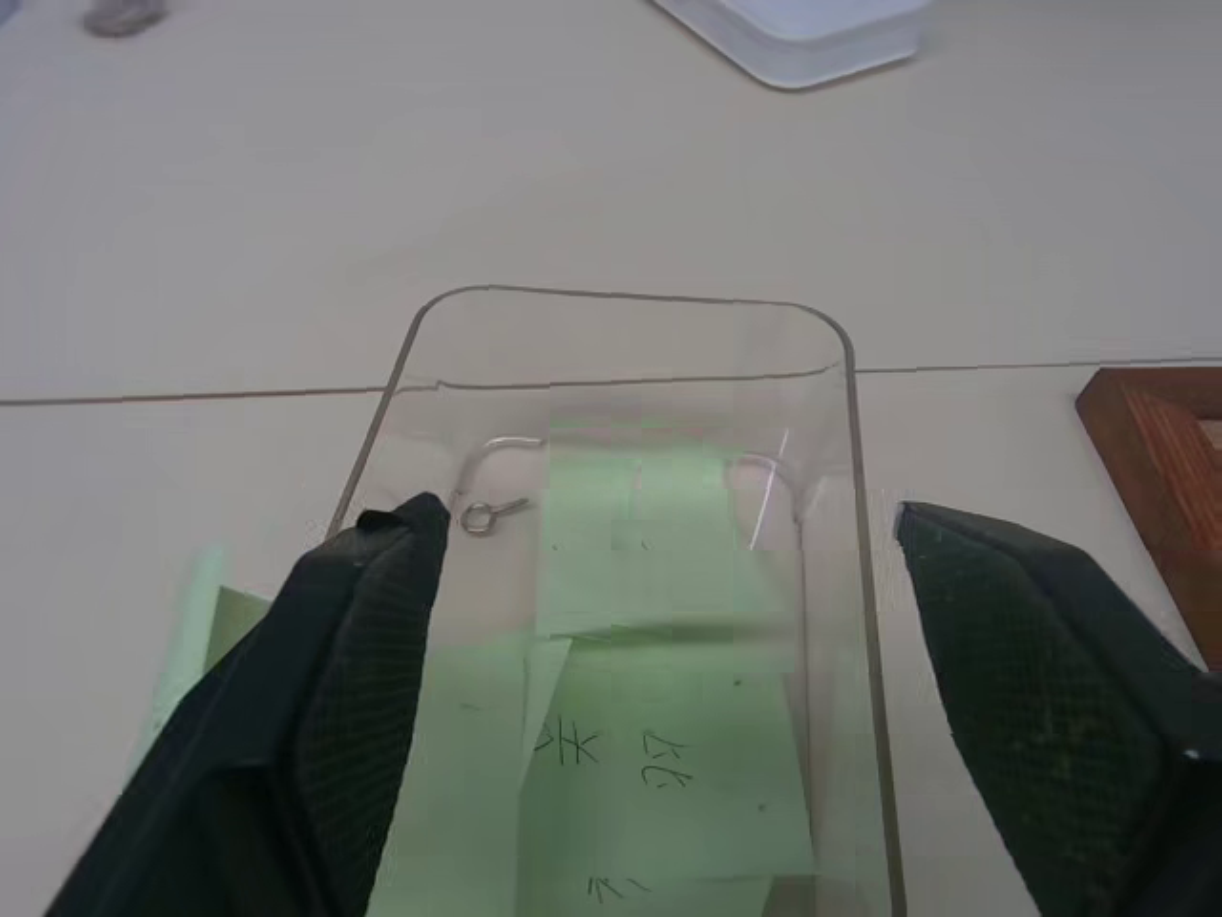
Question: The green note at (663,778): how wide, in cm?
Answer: I'd put it at 5.7 cm.

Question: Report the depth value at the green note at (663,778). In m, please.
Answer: It's 0.155 m away.

